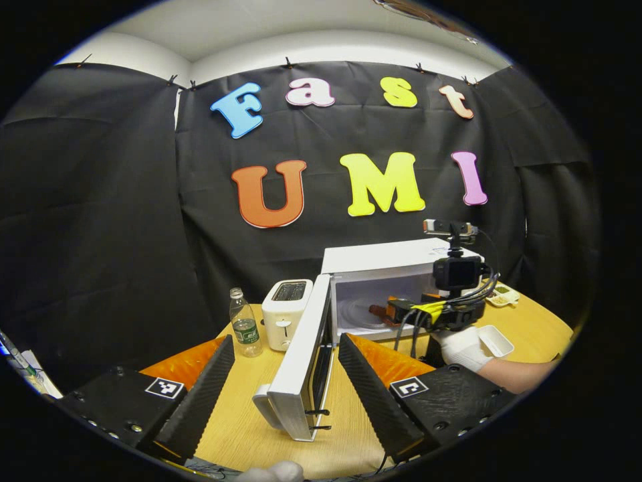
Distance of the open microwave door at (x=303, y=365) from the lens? 6.6 inches.
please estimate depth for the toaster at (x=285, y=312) 17.7 inches.
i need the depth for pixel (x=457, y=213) 32.0 inches.
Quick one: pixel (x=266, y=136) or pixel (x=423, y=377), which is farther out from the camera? Pixel (x=266, y=136).
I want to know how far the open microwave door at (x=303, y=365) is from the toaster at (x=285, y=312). 11.5 inches.
